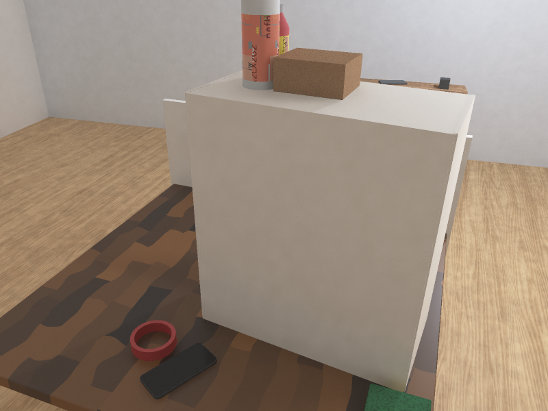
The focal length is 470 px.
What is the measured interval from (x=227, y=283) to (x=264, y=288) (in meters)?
0.088

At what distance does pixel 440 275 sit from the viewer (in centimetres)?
120.9

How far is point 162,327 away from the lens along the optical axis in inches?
39.76

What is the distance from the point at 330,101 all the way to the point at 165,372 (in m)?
0.597

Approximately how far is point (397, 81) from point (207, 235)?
1.979m

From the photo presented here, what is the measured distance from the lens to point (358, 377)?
913 millimetres

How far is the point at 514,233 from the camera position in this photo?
2.630 m

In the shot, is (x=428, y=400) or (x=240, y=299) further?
(x=240, y=299)

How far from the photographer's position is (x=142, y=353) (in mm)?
935

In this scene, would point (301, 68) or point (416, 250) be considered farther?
point (301, 68)

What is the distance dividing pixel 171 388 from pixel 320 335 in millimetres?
299

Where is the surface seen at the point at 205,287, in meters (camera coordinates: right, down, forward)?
(-0.146, 0.176, 1.005)

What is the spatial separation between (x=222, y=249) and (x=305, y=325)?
221 millimetres

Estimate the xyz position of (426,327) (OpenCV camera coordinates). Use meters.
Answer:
(0.338, 0.270, 1.039)

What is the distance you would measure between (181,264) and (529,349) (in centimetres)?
145.6

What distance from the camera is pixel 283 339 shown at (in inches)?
37.98

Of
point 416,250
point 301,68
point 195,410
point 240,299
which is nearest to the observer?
point 416,250

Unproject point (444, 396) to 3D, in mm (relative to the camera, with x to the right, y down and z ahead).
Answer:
(602, 671, 1649)

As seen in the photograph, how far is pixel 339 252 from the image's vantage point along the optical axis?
31.89 inches

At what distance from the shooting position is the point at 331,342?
2.980 feet

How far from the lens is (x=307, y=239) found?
82.9 centimetres

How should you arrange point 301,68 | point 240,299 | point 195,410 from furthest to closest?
point 240,299, point 195,410, point 301,68
